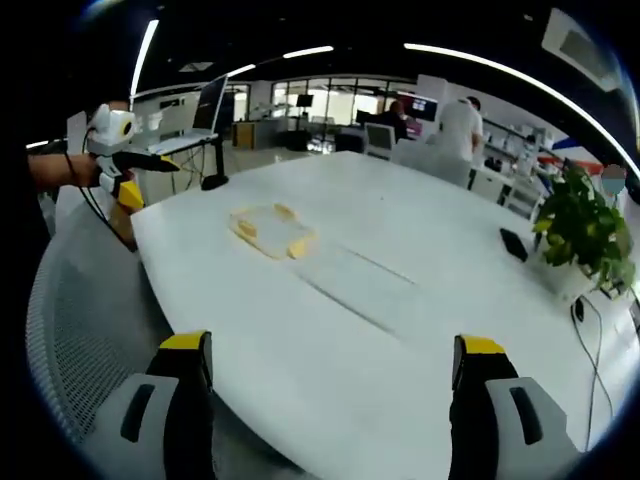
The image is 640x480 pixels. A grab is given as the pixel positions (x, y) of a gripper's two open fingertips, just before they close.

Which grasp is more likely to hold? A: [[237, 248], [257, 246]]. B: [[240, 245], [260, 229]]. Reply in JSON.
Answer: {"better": "B", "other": "misses"}

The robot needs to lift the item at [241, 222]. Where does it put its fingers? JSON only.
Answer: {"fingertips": [[236, 241], [258, 230]]}

